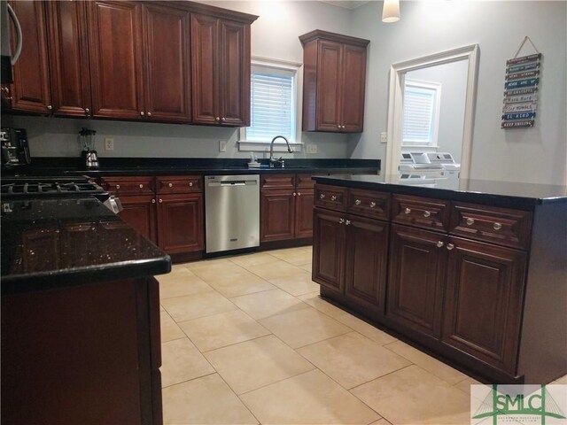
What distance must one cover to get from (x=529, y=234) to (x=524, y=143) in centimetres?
223

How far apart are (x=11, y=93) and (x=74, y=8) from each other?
0.89m

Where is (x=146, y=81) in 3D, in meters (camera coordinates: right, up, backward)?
(-1.26, 1.21, -3.67)

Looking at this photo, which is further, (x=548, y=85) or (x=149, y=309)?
(x=548, y=85)

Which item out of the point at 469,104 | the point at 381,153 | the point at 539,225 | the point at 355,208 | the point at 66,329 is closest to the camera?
the point at 66,329

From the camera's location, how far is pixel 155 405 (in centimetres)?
76

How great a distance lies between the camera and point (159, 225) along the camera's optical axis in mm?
3648

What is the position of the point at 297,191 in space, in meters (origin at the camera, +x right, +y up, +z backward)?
(0.15, 0.23, -4.40)

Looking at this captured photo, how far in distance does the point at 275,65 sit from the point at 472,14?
212 cm

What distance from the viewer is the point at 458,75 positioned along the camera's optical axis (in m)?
6.06

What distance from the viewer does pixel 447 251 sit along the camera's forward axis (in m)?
1.97

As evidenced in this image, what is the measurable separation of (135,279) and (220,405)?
1212 millimetres

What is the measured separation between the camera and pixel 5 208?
4.02ft

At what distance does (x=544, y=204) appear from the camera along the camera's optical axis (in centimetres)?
162

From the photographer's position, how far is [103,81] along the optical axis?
138 inches

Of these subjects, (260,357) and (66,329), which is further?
(260,357)

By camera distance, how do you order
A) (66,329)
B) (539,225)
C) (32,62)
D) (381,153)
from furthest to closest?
(381,153), (32,62), (539,225), (66,329)

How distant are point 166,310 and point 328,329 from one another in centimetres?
110

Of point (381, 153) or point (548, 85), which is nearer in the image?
point (548, 85)

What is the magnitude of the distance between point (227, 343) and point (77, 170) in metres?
2.18

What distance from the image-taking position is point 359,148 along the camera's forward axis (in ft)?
17.5

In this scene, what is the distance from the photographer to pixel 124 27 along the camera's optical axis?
3523mm

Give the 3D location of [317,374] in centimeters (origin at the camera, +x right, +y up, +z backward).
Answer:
(17, -79, -195)
